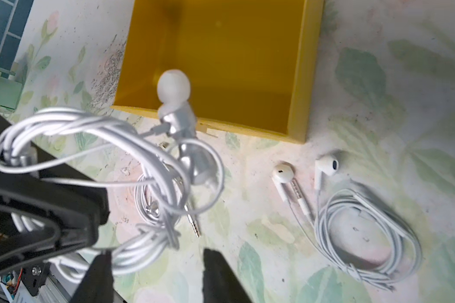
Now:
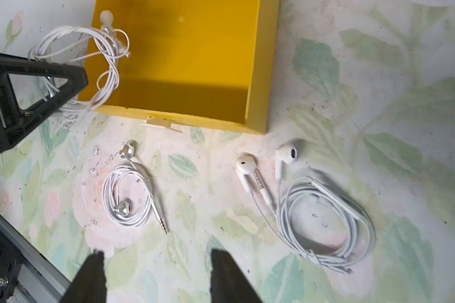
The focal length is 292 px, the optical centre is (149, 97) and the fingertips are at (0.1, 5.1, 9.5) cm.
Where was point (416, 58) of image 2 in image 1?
out of view
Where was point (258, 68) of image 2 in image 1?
[301, 80]
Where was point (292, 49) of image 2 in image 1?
[335, 58]
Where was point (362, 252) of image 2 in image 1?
[407, 270]
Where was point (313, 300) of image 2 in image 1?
out of view
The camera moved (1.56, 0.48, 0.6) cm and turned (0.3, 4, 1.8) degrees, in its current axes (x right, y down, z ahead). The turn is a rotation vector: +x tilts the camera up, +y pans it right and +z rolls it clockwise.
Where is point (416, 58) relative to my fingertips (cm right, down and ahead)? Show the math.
Match in image 1: out of view, so can't triangulate
Depth ~ 20.7 cm
Right of the camera ~ 19.0 cm
Down from the camera ~ -2.6 cm
Offset = (right, down, depth) - fingertips = (19.0, -2.6, 20.7) - (0.1, 5.1, 9.5) = (18.9, -7.7, 11.2) cm
Between the fingers? no
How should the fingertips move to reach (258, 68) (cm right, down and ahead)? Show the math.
Match in image 1: (301, 80)
Lens distortion: small
Without the rotation = (301, 80) rotated by (-0.3, -4, -1.8) degrees = (275, 78)
Shift in x = 275 - 258 = 17 px
Pixels from centre = 275 - 149 = 126 px
Depth = (focal length * move right - pixels from centre * move ahead) / shift = (292 * 1.56 - 126 * 0.6) / 17 = (455.52 - 75.6) / 17 = 379.92 / 17 = 22.3 cm
Right of the camera ~ 8.4 cm
Down from the camera ~ -2.0 cm
Offset = (right, down, depth) - fingertips = (8.4, -2.0, 22.3) - (0.1, 5.1, 9.5) = (8.3, -7.1, 12.8) cm
Between the fingers? no
